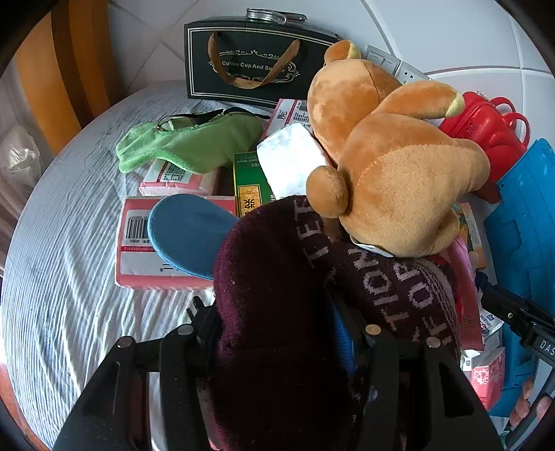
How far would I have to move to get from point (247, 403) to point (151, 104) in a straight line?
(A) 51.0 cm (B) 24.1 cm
A

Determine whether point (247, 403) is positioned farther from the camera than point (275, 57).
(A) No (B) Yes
A

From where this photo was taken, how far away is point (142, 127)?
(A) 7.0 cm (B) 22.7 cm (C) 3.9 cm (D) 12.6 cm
B

